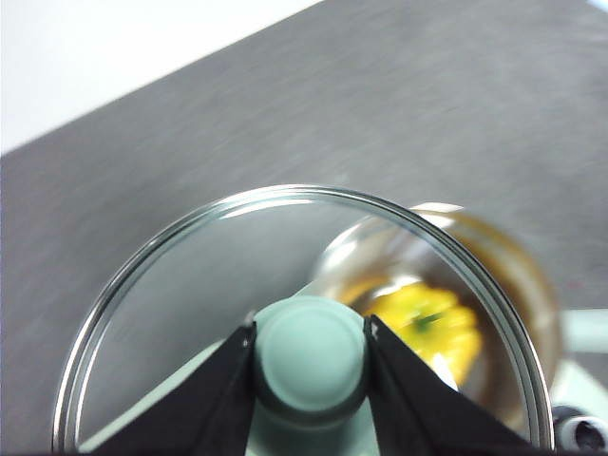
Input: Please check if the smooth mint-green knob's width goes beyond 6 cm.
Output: No
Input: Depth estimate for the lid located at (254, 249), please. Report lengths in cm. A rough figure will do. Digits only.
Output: 44
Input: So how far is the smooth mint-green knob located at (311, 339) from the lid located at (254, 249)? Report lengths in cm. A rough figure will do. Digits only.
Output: 34
